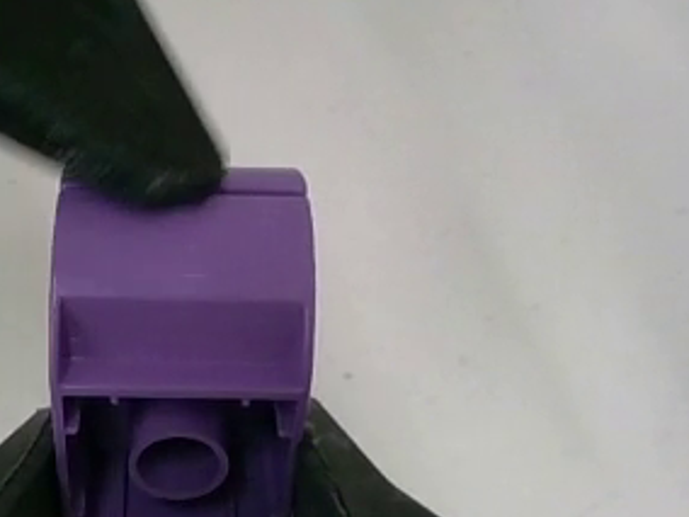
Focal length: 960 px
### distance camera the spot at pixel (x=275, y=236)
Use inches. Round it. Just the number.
5

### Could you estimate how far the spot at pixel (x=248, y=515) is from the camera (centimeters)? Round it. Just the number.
13

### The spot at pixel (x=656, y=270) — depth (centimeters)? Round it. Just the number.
39

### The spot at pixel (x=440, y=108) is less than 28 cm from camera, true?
no

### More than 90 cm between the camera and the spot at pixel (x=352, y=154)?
no

